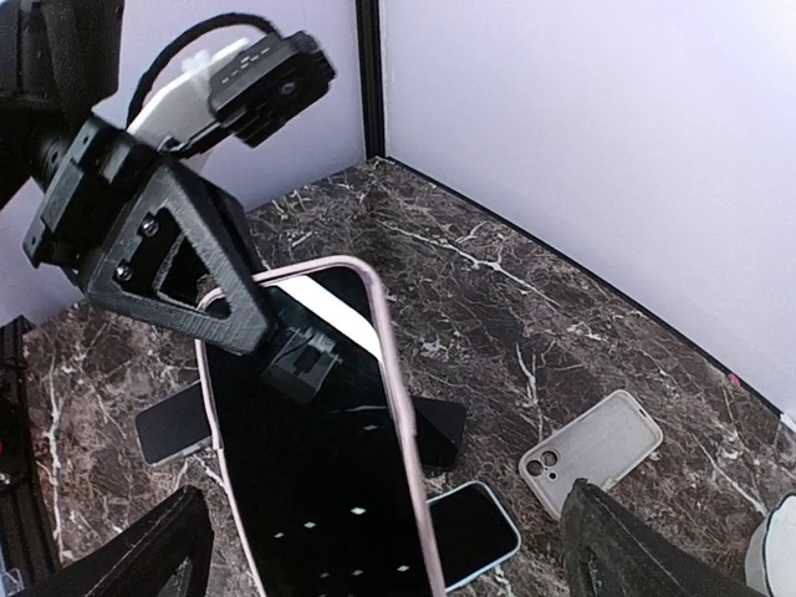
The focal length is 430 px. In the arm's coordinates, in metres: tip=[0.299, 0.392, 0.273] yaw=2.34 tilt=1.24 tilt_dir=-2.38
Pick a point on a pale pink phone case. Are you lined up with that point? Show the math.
Pale pink phone case: at (396, 373)
Going straight down, the gripper lands at: (388, 556)
Error right in the picture ≈ 0.003 m
Error up in the picture ≈ 0.050 m
Picture right, in the arm's axes = (cos(yaw), sin(yaw)) = (cos(2.34), sin(2.34)) = (-0.696, 0.718)
Picture up, in the arm's axes = (-sin(yaw), cos(yaw)) = (-0.718, -0.696)
Move = error right × picture right + error up × picture up = 0.003 × (-0.696, 0.718) + 0.050 × (-0.718, -0.696) = (-0.038, -0.033) m
New position = tip + move = (0.299, 0.392) + (-0.038, -0.033) = (0.261, 0.359) m
Distance to move = √((-0.038)² + (-0.033)²) = 0.050 m
Lined up (within 0.02 m)? 0.050 ≥ 0.02, so no
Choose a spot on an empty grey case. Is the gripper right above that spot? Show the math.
Empty grey case: at (607, 453)
Going straight down, the gripper lands at: (388, 556)
Error right in the picture ≈ 0.210 m
Error up in the picture ≈ 0.117 m
Picture right, in the arm's axes = (cos(yaw), sin(yaw)) = (cos(2.34), sin(2.34)) = (-0.696, 0.718)
Picture up, in the arm's axes = (-sin(yaw), cos(yaw)) = (-0.718, -0.696)
Move = error right × picture right + error up × picture up = 0.210 × (-0.696, 0.718) + 0.117 × (-0.718, -0.696) = (-0.230, 0.069) m
New position = tip + move = (0.299, 0.392) + (-0.230, 0.069) = (0.069, 0.461) m
Distance to move = √((-0.230)² + 0.069²) = 0.240 m
Lined up (within 0.02 m)? 0.240 ≥ 0.02, so no
